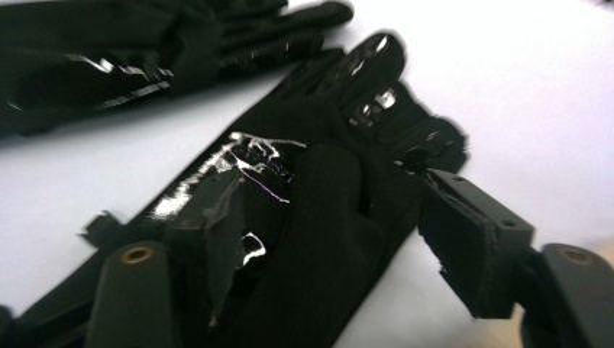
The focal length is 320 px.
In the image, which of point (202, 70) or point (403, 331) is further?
point (202, 70)

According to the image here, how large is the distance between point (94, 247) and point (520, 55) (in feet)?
0.829

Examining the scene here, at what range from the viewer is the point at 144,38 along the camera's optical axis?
17.7 cm

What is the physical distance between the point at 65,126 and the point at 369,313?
0.168 m

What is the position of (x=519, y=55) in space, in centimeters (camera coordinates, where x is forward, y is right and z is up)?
(20.0, 13.6, 7.5)

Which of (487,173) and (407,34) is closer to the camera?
(487,173)

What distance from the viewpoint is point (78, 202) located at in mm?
140

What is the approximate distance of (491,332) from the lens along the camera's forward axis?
0.400ft

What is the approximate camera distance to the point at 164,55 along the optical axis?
175 mm

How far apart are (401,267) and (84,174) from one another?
148 millimetres

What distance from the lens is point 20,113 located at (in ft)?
0.501

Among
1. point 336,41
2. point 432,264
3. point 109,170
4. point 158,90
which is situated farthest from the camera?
point 336,41

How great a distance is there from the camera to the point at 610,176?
0.535 feet

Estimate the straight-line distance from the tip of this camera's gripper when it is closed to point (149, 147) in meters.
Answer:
0.099

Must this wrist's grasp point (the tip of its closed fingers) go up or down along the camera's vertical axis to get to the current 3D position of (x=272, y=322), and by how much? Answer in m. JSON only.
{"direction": "down", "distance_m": 0.039}

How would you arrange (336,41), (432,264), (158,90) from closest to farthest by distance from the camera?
1. (432,264)
2. (158,90)
3. (336,41)

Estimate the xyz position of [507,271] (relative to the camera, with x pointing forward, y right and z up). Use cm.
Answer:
(6.7, 4.3, -2.1)

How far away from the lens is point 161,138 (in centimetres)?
15.8

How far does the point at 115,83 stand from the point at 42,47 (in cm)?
4.3

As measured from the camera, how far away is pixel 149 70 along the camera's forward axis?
16.9 cm

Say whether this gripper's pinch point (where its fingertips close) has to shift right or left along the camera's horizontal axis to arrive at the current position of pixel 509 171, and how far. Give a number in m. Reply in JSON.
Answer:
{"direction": "right", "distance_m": 0.095}

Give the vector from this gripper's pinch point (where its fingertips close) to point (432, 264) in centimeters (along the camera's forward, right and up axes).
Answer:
(1.4, 4.2, -3.0)

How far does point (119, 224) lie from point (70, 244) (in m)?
0.034

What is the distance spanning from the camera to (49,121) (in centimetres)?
15.6

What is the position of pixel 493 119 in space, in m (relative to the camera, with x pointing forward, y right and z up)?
(0.176, 0.105, 0.030)

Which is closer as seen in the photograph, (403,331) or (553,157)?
(403,331)

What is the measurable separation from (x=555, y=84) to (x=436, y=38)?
0.076 m
